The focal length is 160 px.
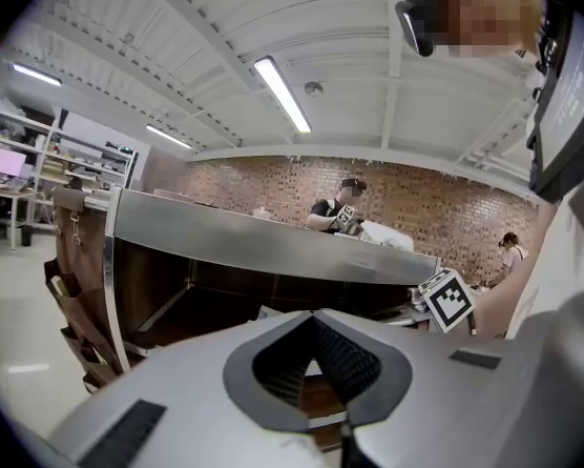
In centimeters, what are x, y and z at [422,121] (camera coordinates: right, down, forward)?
(162.5, -143.7, 136.7)

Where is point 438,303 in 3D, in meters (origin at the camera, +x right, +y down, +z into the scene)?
(0.194, 0.094, 0.152)

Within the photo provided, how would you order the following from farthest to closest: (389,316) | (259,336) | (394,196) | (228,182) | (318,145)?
(228,182) > (318,145) > (394,196) > (389,316) > (259,336)

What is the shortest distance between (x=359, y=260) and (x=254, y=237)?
0.190 m

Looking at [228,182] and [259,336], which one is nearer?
[259,336]

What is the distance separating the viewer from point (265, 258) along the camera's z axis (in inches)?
9.54

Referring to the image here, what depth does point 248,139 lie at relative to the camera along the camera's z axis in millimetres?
2976

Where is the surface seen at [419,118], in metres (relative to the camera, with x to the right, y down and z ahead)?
(1.556, -1.450, 1.344)

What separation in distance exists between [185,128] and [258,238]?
3985 millimetres

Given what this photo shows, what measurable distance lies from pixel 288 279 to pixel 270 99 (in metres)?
2.351

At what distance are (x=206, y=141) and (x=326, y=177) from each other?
294.2 centimetres

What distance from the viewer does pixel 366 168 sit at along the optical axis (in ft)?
7.081

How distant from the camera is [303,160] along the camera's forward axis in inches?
99.60

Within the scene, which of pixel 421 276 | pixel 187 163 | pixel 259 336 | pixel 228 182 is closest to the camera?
pixel 259 336

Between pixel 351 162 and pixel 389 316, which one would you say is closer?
pixel 389 316

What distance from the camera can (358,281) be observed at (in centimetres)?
27.9

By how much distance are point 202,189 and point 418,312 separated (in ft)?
12.909

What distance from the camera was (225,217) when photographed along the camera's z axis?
8.84 inches

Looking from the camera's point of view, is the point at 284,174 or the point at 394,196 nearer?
the point at 394,196

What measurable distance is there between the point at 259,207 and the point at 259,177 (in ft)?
1.912

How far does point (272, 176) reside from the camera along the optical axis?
105.31 inches

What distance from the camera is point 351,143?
7.333 feet

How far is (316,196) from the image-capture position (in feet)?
7.801
